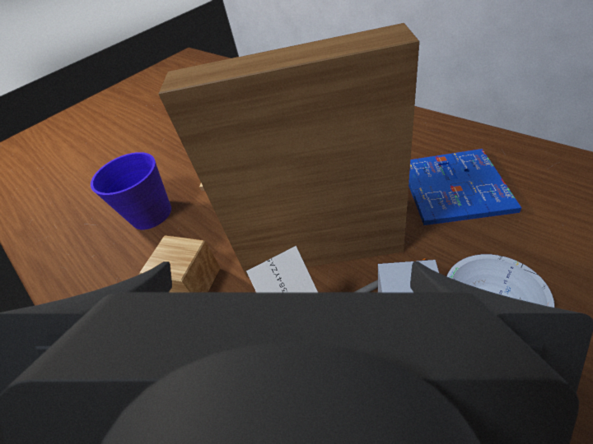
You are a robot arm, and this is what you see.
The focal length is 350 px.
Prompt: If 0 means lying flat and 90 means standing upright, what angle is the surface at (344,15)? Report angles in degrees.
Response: 90

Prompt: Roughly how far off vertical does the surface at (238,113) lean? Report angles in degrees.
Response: 0

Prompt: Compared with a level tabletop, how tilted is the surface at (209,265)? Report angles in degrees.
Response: 90

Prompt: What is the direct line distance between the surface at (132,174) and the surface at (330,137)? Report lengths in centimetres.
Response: 33

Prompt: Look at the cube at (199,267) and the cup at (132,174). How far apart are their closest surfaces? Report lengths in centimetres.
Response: 8

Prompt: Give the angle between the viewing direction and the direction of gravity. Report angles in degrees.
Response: 44

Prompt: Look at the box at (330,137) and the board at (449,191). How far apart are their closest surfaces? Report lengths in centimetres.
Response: 3

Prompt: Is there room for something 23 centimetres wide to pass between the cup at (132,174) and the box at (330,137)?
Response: no

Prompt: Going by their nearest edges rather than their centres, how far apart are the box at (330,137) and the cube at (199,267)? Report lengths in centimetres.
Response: 3

